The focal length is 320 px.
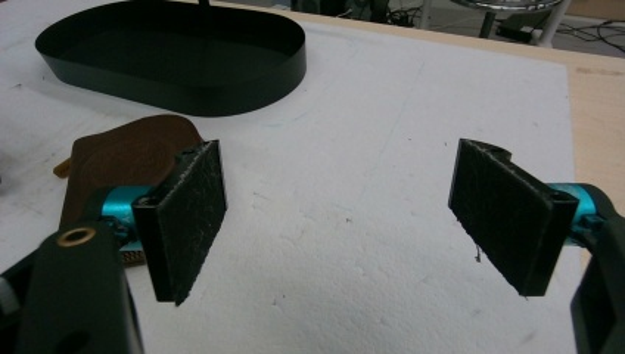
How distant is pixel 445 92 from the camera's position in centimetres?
27.5

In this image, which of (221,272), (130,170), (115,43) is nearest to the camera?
(221,272)

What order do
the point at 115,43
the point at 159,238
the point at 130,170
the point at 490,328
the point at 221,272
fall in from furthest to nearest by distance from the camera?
the point at 115,43
the point at 130,170
the point at 221,272
the point at 490,328
the point at 159,238

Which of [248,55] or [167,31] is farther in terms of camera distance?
[167,31]

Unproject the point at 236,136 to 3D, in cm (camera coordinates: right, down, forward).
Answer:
(-5.8, -3.2, 24.9)

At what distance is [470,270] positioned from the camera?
163mm

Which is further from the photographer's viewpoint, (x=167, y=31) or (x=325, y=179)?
(x=167, y=31)

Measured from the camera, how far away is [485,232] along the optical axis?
0.095 m

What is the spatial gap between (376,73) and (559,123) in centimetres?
15.3

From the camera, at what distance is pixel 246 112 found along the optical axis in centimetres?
27.1

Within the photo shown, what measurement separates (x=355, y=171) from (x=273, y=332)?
0.112 meters

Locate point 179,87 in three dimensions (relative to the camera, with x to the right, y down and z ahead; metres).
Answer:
(-0.105, -0.072, 0.253)

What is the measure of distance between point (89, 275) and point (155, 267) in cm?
1.9

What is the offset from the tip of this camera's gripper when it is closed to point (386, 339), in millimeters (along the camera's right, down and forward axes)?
(25, 65, 31)

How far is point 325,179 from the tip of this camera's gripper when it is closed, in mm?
100

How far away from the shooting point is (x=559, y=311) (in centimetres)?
14.6

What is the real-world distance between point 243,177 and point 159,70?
194mm

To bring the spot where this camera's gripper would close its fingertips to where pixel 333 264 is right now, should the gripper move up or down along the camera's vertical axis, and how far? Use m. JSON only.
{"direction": "down", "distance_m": 0.038}

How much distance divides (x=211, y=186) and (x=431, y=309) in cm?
11.7

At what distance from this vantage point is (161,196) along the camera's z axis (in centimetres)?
7.4

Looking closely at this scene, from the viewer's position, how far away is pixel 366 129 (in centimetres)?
24.7

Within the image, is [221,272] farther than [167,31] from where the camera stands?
No

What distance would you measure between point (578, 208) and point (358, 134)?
0.565 feet

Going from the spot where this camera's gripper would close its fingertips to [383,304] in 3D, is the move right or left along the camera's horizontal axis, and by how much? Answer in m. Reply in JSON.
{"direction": "right", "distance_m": 0.026}

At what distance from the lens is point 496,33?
1.743 metres

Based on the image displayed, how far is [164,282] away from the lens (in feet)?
0.249

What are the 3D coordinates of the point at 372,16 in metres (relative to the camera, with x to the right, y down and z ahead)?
(0.307, -0.813, 1.610)
